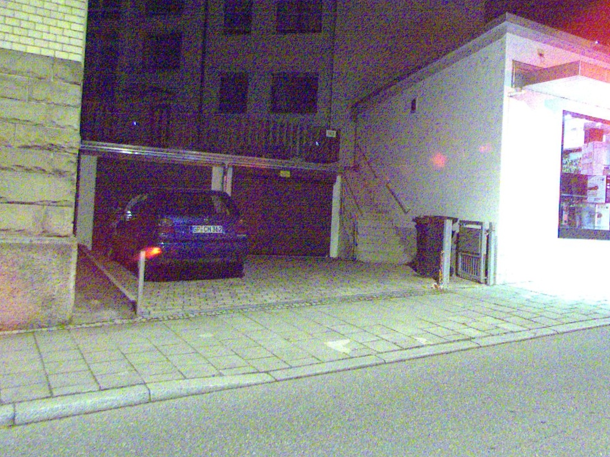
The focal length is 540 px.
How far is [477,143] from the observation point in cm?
943

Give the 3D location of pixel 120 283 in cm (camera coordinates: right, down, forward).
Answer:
(-258, 73, 772)

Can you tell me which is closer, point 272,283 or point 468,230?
point 272,283

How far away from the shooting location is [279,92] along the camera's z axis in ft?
65.1

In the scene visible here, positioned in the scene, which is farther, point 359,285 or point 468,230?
point 468,230

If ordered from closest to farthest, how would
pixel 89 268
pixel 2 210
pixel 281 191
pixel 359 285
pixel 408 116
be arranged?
1. pixel 2 210
2. pixel 359 285
3. pixel 89 268
4. pixel 408 116
5. pixel 281 191

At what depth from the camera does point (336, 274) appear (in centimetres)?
905

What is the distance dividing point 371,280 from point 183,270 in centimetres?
313

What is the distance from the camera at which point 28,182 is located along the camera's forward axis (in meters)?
5.53

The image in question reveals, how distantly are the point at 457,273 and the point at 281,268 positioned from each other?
3101 millimetres

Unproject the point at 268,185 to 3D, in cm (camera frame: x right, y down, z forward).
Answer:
(-88, -101, 1326)

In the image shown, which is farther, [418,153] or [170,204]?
[418,153]

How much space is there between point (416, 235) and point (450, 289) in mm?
2066

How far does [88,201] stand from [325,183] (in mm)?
5548

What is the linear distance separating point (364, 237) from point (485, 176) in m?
4.12

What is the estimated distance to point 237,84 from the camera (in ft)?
74.1

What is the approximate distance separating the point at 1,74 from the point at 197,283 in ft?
12.2

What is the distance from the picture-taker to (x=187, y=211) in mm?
8159

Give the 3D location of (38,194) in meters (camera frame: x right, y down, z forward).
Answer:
(-2.70, -0.33, 5.55)

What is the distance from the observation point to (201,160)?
12.7 m

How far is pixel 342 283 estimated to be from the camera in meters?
8.24

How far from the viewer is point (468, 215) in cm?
970

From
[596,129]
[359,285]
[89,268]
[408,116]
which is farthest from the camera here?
[408,116]
